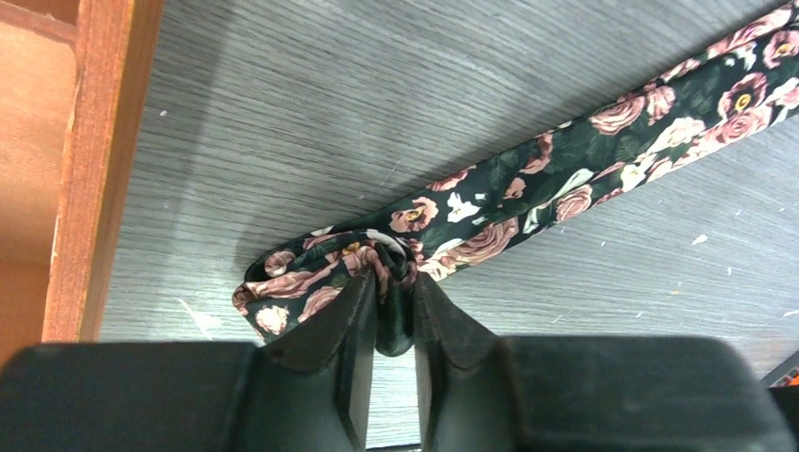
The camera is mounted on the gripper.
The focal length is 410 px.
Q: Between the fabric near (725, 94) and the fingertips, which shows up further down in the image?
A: the fingertips
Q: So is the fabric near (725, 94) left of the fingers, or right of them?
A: right
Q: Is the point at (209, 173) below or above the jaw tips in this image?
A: above
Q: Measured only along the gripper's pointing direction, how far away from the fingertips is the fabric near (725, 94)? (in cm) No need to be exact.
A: 7 centimetres
